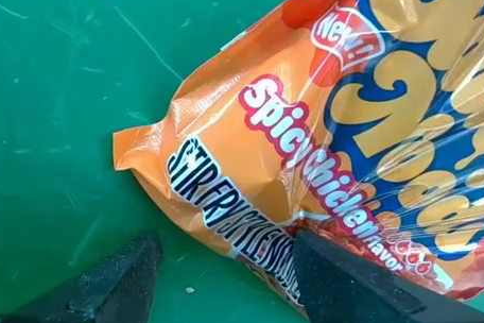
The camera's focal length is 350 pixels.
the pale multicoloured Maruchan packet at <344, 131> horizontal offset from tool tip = 3.3 cm to the right
